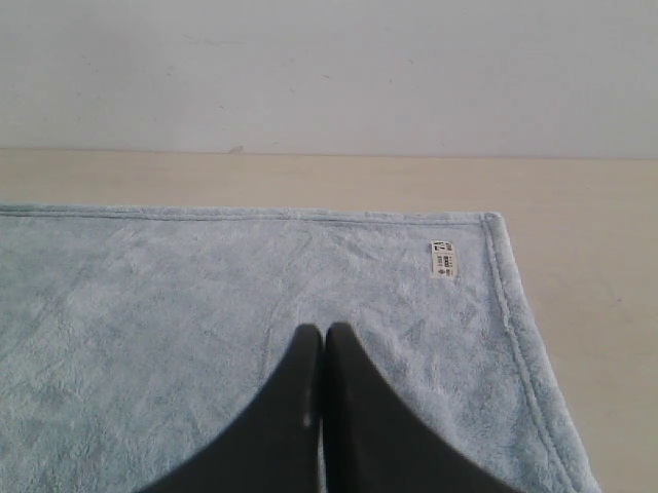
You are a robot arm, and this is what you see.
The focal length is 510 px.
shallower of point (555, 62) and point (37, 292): point (37, 292)
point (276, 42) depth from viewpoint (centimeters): 61.3
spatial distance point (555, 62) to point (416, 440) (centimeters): 60.8
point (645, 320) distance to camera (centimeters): 39.3
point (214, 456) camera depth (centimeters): 6.6
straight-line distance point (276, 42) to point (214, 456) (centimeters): 60.3
